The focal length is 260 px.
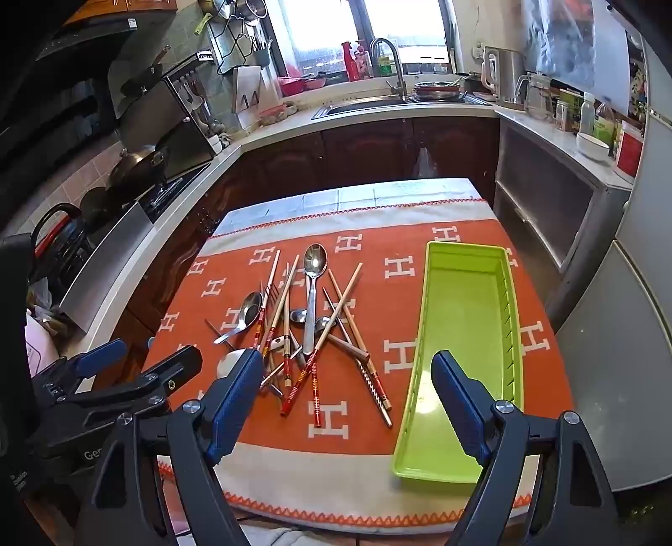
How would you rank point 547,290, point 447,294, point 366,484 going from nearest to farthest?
1. point 366,484
2. point 447,294
3. point 547,290

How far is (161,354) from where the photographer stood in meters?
0.367

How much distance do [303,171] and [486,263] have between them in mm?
910

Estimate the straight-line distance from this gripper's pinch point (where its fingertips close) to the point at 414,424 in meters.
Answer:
0.168

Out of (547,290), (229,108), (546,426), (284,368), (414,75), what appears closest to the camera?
(546,426)

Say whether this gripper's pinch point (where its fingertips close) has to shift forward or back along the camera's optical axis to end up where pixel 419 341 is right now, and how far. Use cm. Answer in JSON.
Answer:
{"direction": "forward", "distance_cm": 12.5}

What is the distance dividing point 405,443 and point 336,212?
0.451 m

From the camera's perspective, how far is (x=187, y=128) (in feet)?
2.372

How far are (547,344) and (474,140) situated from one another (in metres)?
0.962

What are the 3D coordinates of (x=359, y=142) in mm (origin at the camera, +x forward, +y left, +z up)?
(925, -49, 582)

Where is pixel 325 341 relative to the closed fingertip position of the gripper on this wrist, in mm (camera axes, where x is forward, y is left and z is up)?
(201, 29, -35)

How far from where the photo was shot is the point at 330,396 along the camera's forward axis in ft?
0.919

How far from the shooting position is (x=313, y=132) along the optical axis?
893mm

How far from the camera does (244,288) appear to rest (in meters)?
0.434

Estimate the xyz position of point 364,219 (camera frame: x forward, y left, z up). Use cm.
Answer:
(49.6, -3.4, 13.2)

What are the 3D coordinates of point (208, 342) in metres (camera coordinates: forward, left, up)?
(0.367, 0.225, -0.091)

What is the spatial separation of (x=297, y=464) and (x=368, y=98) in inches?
63.06

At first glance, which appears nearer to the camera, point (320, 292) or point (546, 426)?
point (546, 426)

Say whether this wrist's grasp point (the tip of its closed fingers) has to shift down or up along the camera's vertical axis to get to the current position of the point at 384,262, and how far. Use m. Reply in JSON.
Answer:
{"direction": "up", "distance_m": 0.074}

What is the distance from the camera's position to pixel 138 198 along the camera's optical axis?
71.0cm

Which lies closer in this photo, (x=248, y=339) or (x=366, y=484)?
(x=366, y=484)

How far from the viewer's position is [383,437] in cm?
23.6

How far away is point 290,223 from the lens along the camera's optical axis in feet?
1.779

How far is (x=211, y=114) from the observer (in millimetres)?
922

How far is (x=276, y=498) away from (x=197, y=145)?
3.770 feet

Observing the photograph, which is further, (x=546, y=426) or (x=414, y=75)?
(x=414, y=75)

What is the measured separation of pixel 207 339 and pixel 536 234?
0.944m
